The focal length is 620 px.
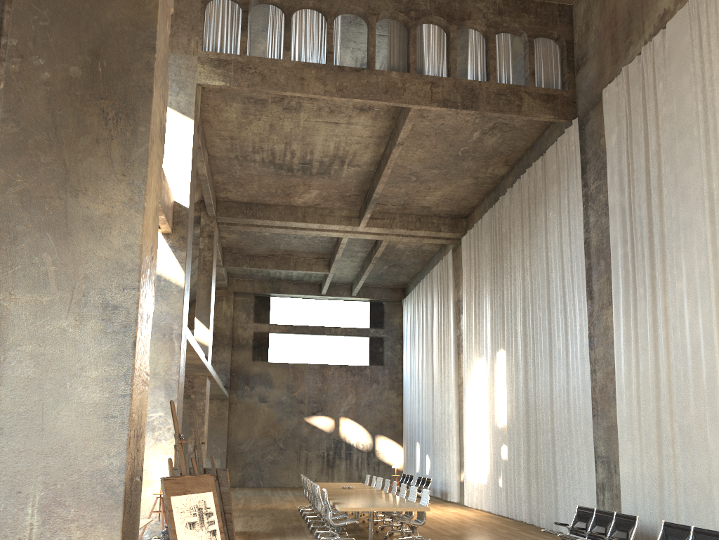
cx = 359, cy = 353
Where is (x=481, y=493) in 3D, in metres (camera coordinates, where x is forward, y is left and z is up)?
(17.74, -3.50, -4.03)

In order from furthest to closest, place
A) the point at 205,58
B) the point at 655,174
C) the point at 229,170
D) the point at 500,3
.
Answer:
the point at 229,170 > the point at 500,3 > the point at 205,58 > the point at 655,174

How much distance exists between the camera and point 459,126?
14698mm

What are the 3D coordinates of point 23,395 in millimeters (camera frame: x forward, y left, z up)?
(4360, 2374, -296)

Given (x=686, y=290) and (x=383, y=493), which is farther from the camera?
(x=383, y=493)

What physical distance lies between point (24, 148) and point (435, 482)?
64.2 ft

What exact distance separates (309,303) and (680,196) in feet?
162

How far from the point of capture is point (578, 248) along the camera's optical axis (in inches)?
499

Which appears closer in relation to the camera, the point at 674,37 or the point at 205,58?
the point at 674,37

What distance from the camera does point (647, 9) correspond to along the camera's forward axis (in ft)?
35.8

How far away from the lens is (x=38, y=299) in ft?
14.7

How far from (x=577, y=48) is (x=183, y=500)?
13.2 meters

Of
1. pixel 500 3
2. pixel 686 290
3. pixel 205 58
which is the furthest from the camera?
pixel 500 3

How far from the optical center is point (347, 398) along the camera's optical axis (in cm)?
2858

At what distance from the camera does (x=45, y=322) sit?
175 inches

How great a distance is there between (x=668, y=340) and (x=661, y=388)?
0.80m

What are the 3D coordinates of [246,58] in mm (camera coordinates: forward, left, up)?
(12333, 2266, 5885)

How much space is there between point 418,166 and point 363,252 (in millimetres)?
7599

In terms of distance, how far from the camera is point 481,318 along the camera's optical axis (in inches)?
721

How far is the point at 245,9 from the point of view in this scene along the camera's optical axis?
12.5 m

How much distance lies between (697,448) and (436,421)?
45.7 ft

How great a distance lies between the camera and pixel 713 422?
28.5 feet
